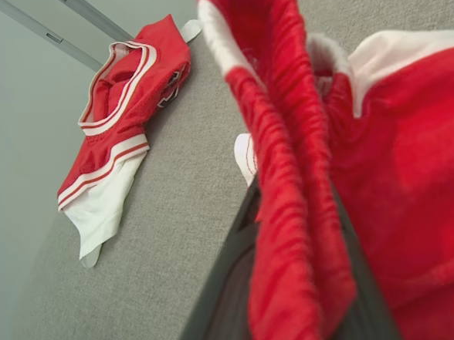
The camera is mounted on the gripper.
The estimated depth of point <221, 187> from the camera is 0.260 m.
In this image, the depth of point <43, 338> is roughly 0.385 m.
In this image, the depth of point <93, 290> is roughly 0.340 m.
The distance between the lens and point <108, 68> is 0.462 m.
The distance from the camera to point <25, 210> is 0.803 m.
In this image, the depth of point <166, 135> is roughly 0.359 m.
From the lens, point <74, 129> is about 0.863 m away.
